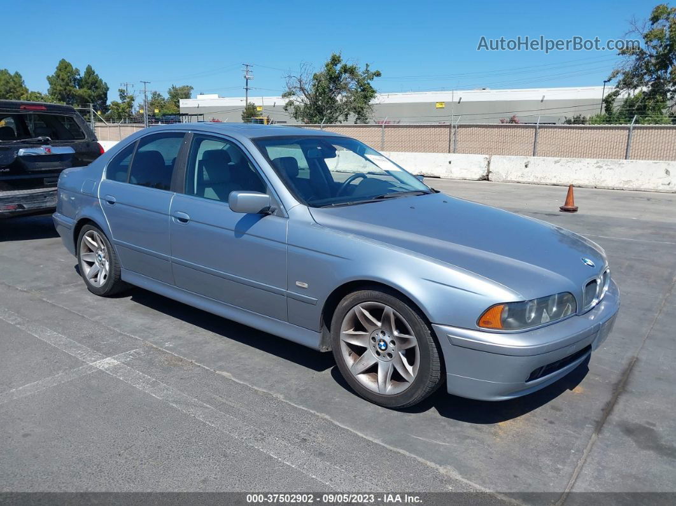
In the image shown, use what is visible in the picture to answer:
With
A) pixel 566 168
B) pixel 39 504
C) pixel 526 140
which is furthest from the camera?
pixel 526 140

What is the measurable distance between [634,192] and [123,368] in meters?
14.5

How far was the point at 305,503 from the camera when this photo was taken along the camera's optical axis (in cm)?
264

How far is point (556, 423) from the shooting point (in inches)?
133

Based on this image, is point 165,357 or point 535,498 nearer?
point 535,498

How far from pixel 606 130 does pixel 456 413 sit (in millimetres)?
19270

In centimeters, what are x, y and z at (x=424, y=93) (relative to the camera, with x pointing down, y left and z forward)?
(-1430, -775, 5159)

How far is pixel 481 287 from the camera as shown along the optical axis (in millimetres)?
3020

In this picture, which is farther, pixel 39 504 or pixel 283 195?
pixel 283 195

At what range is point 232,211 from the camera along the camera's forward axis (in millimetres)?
4102

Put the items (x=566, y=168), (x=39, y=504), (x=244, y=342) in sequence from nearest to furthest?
(x=39, y=504)
(x=244, y=342)
(x=566, y=168)

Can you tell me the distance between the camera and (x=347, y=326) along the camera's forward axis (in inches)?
140

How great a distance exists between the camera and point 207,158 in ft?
14.8

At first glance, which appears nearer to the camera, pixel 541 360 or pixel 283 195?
pixel 541 360

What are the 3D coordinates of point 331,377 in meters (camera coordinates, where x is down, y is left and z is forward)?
(0.85, 0.04, 3.95)

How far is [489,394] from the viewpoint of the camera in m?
3.12

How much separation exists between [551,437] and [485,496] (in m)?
0.73

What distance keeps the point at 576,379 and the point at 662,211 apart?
9178 mm

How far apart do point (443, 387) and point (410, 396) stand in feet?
1.67

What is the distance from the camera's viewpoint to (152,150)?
497cm

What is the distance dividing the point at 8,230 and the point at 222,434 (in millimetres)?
7500

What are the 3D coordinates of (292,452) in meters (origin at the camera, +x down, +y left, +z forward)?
(1.05, 0.24, 3.03)

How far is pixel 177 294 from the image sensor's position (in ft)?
15.3
